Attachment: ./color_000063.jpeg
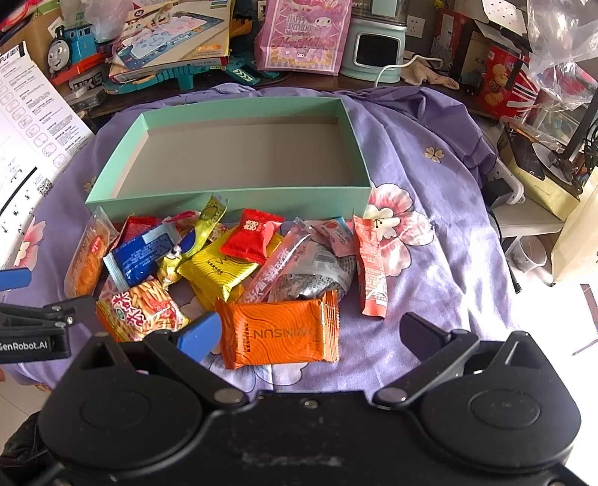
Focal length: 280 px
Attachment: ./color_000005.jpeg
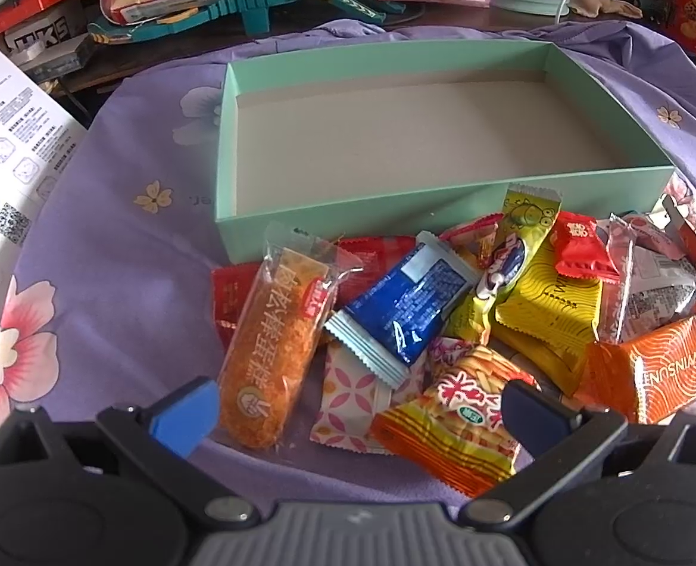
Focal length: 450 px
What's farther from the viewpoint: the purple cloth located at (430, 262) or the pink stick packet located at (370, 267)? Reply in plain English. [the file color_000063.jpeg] Comparing the purple cloth located at (430, 262) with the pink stick packet located at (370, 267), the object at greater depth is the purple cloth.
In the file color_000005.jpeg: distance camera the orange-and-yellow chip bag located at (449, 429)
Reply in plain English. The distance from the camera to the orange-and-yellow chip bag located at (449, 429) is 19.9 centimetres.
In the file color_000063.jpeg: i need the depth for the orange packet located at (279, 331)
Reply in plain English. Looking through the camera, the orange packet located at (279, 331) is about 24.1 centimetres away.
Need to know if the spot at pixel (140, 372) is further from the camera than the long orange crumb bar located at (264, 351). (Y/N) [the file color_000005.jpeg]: Y
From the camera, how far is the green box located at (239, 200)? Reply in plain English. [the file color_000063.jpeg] The distance between the camera and the green box located at (239, 200) comes out to 31.4 centimetres.
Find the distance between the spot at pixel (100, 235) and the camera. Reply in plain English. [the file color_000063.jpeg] The distance from the camera to the spot at pixel (100, 235) is 25.9 centimetres.
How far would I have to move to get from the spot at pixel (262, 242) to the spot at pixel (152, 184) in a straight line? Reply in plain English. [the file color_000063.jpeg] distance from the spot at pixel (262, 242) to the spot at pixel (152, 184) is roughly 24.1 centimetres
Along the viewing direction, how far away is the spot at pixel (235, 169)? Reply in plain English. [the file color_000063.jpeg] The spot at pixel (235, 169) is at a depth of 40.3 centimetres.
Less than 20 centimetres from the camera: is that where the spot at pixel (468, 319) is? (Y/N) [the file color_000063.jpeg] N
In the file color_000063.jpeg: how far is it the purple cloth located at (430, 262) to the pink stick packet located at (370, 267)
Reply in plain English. The purple cloth located at (430, 262) and the pink stick packet located at (370, 267) are 10.3 centimetres apart.
